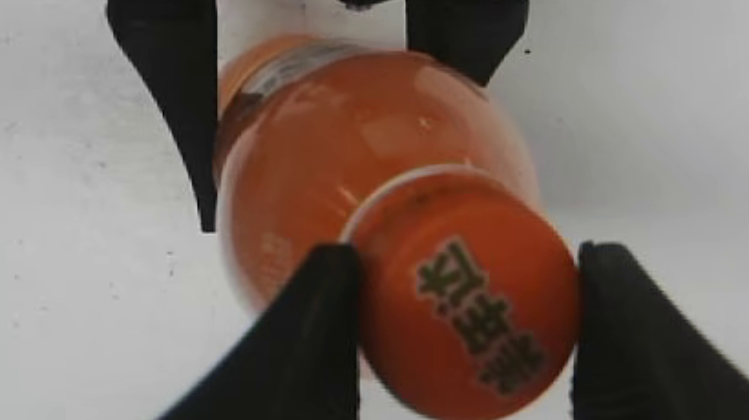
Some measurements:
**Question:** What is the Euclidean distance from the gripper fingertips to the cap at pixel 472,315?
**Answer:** Something like 0.5 inches.

